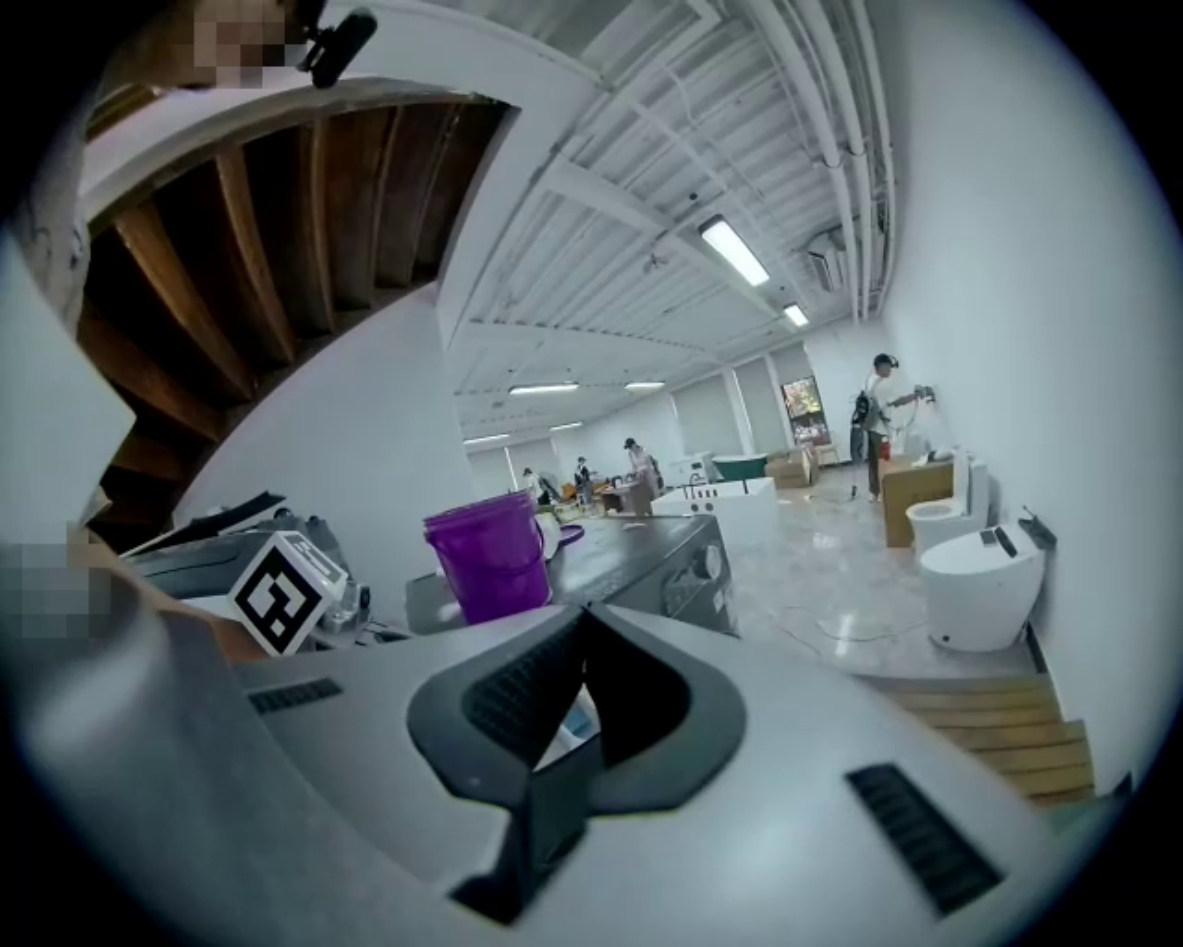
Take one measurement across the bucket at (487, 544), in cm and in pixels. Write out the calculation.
Physical span ≈ 13.8 cm
Edge pixels: (444, 572), (542, 545)
Span in pixels = √((542 - 444)² + (572 - 545)²) = 102 px
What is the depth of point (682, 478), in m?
5.65
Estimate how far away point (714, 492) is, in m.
3.07
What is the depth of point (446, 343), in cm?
218.3
